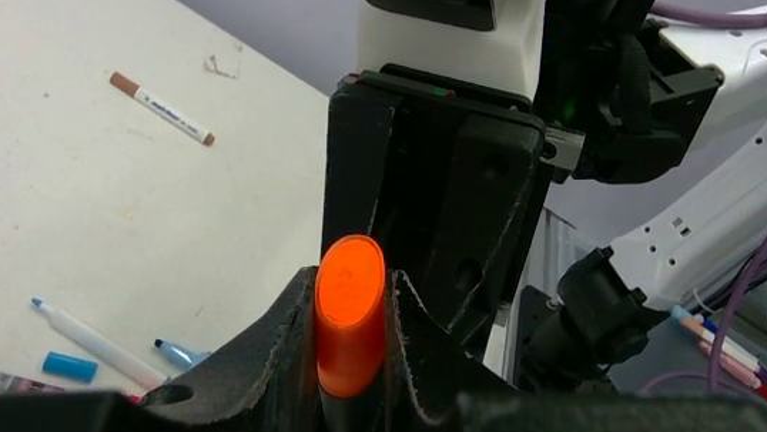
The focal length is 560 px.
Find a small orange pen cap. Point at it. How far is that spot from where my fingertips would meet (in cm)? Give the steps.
Where the fingertips would meet: at (361, 276), depth ≈ 14.8 cm
Small orange pen cap: at (349, 287), depth ≈ 12.3 cm
Forward = object depth - fingertip depth = 12.3 - 14.8 = -2.5 cm
Right of the fingertips ≈ -0.1 cm
Down from the fingertips ≈ -0.2 cm
Distance = sqrt(forward^2 + right^2 + down^2) = sqrt((-2.5)^2 + (-0.1)^2 + (-0.2)^2) = 2.5 cm
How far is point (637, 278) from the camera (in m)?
0.467
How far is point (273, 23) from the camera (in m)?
0.790
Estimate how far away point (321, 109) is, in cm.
73.1
